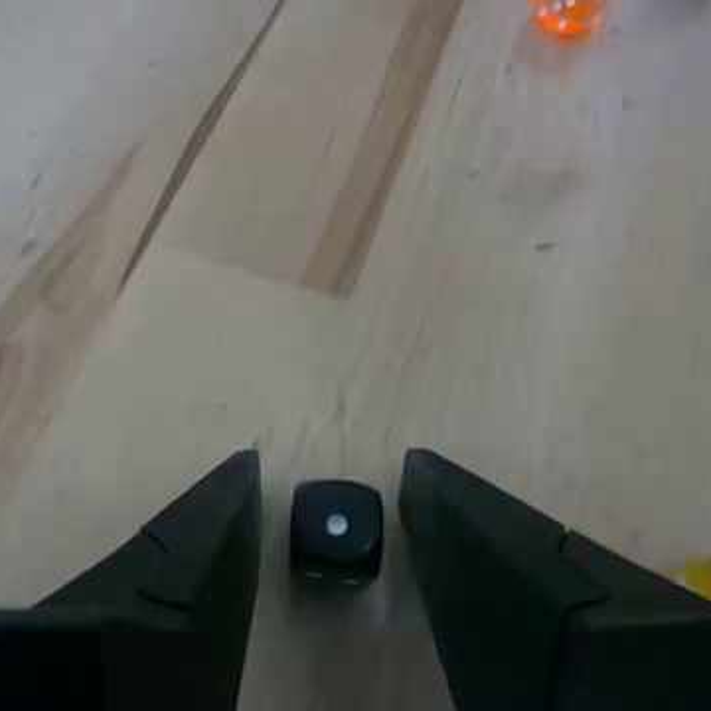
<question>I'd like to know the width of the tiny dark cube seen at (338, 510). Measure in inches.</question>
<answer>0.5</answer>
